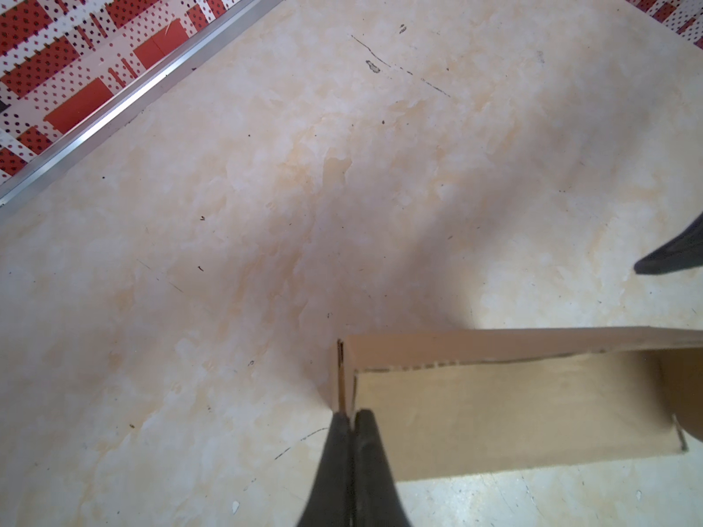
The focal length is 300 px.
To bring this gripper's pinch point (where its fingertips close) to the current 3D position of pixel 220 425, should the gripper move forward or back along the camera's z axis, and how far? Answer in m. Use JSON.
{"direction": "forward", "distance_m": 0.154}

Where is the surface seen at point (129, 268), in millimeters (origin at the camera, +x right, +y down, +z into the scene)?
(-204, 4, 274)

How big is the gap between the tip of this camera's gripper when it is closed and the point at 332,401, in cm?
17.9

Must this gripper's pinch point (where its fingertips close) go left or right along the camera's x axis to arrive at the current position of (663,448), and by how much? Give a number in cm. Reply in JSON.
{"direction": "right", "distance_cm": 13.0}

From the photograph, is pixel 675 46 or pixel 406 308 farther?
pixel 675 46

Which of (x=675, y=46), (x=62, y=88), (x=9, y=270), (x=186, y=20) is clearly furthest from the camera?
(x=675, y=46)

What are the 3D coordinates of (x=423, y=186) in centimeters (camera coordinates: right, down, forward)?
(8.0, -8.0, 32.6)

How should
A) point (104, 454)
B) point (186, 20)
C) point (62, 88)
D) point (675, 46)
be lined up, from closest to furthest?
point (104, 454), point (62, 88), point (186, 20), point (675, 46)

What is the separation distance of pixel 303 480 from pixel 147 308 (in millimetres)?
193

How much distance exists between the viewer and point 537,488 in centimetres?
25.9

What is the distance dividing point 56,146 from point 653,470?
2.159ft

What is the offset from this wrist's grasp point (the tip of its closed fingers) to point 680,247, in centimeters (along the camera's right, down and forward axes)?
(15.4, -5.7, 4.3)

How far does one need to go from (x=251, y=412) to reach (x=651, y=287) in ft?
1.402

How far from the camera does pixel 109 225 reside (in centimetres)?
28.2

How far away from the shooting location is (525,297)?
0.998ft

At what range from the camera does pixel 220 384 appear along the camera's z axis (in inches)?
10.10

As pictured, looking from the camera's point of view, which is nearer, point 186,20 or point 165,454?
point 165,454

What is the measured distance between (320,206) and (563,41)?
41.7 centimetres

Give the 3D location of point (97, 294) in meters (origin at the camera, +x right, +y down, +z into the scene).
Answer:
(-0.226, 0.026, 0.266)

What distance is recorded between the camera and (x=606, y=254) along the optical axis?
0.327 meters

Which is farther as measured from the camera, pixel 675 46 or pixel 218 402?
pixel 675 46

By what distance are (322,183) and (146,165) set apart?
0.586 feet

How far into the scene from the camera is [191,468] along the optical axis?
23.9 cm

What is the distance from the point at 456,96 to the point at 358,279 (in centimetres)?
25.3

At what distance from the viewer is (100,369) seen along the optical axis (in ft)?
0.822

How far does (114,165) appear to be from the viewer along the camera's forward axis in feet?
0.978

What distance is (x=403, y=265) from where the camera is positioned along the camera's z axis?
30.0 cm
